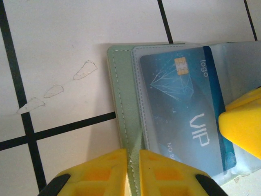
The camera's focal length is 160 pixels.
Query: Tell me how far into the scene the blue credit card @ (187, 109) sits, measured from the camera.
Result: 102 millimeters.
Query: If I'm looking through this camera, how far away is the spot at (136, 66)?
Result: 97 millimeters.
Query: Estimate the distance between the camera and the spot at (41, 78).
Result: 85 millimeters.
